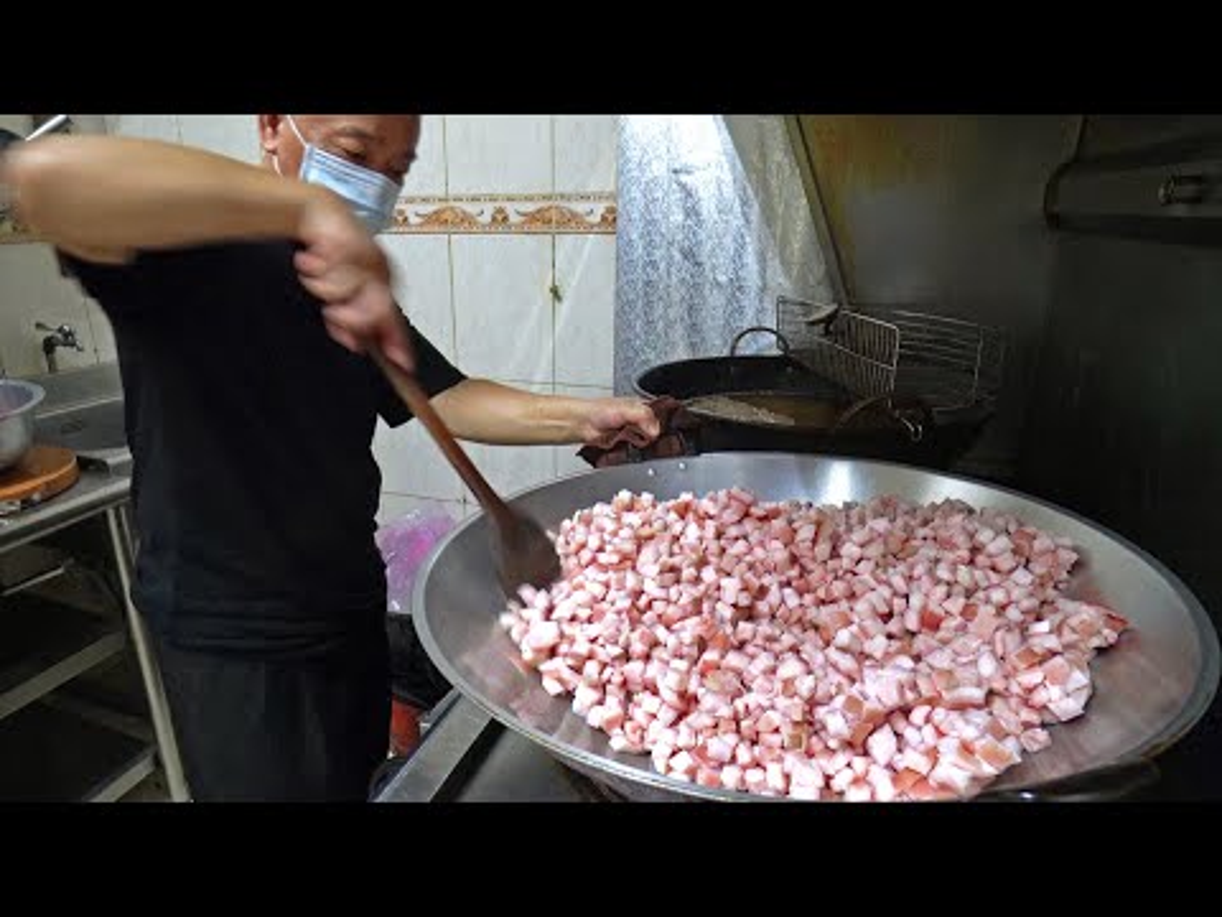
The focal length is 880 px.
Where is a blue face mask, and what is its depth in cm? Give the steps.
Pixel: (350, 184)
Edge pixels: (288, 126), (393, 215)
Span in the image = √((393 - 288)² + (215 - 126)²) = 138 px
Real span ≈ 17.5 cm
Depth = focal length × real span / span in the image = 880 × 17.5 / 138 = 111.6 cm
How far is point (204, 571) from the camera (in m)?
1.146
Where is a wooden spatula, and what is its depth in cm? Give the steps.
Pixel: (507, 523)
Edge pixels: (378, 352), (546, 587)
Span in the image = √((546 - 378)² + (587 - 352)²) = 289 px
Real span ≈ 34.1 cm
Depth = focal length × real span / span in the image = 880 × 34.1 / 289 = 103.8 cm
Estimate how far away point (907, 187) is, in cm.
164.4
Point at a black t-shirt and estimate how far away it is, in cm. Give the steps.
Pixel: (250, 452)
Edge pixels: (199, 248), (296, 650)
Span in the image = √((296 - 199)² + (650 - 248)²) = 414 px
Real span ≈ 53.4 cm
Depth = focal length × real span / span in the image = 880 × 53.4 / 414 = 113.5 cm
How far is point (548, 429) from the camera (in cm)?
136.2
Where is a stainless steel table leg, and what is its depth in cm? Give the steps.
Pixel: (146, 661)
Edge pixels: (113, 508), (182, 801)
Span in the image = √((182 - 113)² + (801 - 508)²) = 301 px
Real span ≈ 62.0 cm
Depth = focal length × real span / span in the image = 880 × 62.0 / 301 = 181.3 cm
